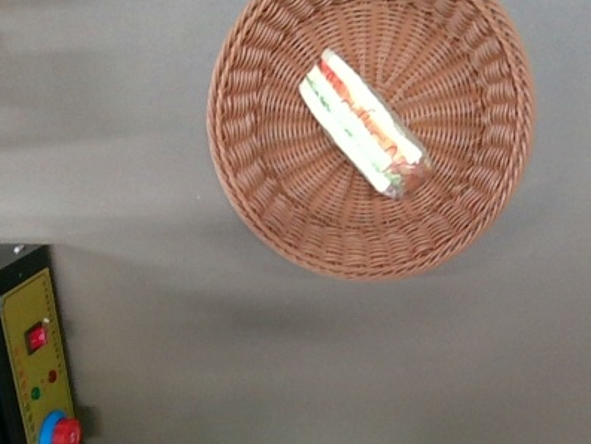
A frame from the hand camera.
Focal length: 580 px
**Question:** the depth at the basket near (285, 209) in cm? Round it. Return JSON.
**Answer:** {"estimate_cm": 59}

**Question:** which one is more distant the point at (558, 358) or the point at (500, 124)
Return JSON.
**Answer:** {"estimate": "point at (558, 358)"}

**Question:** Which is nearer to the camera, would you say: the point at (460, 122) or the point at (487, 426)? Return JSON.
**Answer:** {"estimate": "point at (460, 122)"}

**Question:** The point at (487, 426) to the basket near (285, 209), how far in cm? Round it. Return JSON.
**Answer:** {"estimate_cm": 35}

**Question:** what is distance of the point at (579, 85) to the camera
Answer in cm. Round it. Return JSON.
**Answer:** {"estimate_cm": 55}

